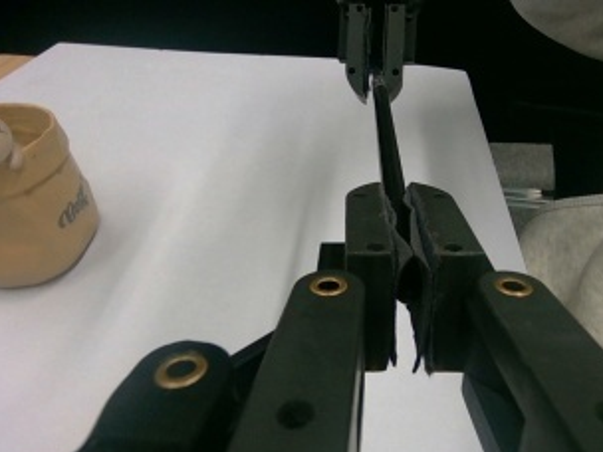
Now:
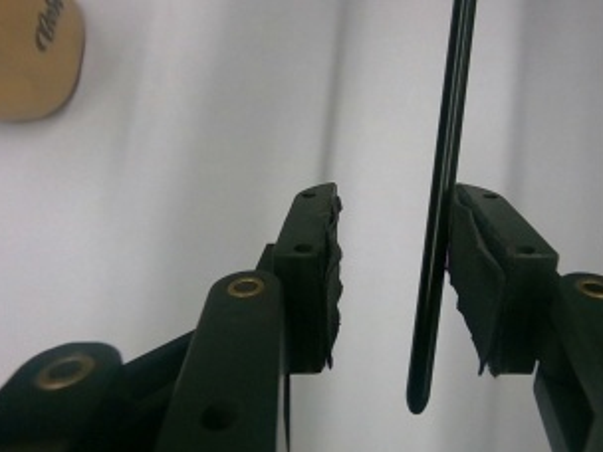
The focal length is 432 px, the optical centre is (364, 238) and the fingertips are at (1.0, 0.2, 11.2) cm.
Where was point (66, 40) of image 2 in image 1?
[81, 226]
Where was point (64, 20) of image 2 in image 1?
[85, 213]
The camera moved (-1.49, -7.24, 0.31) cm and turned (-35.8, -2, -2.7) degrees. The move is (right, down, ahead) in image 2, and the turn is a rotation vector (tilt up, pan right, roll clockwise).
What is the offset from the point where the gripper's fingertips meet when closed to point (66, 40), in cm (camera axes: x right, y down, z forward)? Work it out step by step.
Same point in image 1: (81, 226)
Lens distortion: small
With the camera's turn undone = (81, 226) rotated by (35.8, 2, 2.7) degrees = (39, -106)
Disparity in y = -106 - 40 = -146 px
Pixels from centre = -106 - 238 = -344 px
Depth = (focal length * move down - pixels from centre * move ahead) / disparity = (432 * (-7.24) - (-344) * 0.31) / (-146) = (-3127.68 - (-106.64)) / (-146) = -3021.04 / (-146) = 20.7 cm
Right of the camera: about -14.5 cm
Down from the camera: about -9.6 cm
From the fingertips = (right, down, depth) - fingertips = (-14.5, -9.6, 20.7) - (1.0, 0.2, 11.2) = (-15.5, -9.8, 9.5) cm
Is that point where the fingertips would close? no
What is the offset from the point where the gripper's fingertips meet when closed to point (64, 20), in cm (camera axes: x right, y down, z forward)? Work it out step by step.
Same point in image 1: (85, 213)
Lens distortion: small
With the camera's turn undone = (85, 213) rotated by (35.8, 2, 2.7) degrees = (38, -127)
Disparity in y = -127 - 20 = -147 px
Pixels from centre = -127 - 238 = -365 px
Depth = (focal length * move down - pixels from centre * move ahead) / disparity = (432 * (-7.24) - (-365) * 0.31) / (-147) = (-3127.68 - (-113.15)) / (-147) = -3014.53 / (-147) = 20.5 cm
Right of the camera: about -14.4 cm
Down from the camera: about -10.5 cm
From the fingertips = (right, down, depth) - fingertips = (-14.4, -10.5, 20.5) - (1.0, 0.2, 11.2) = (-15.4, -10.7, 9.3) cm
Is that point where the fingertips would close? no
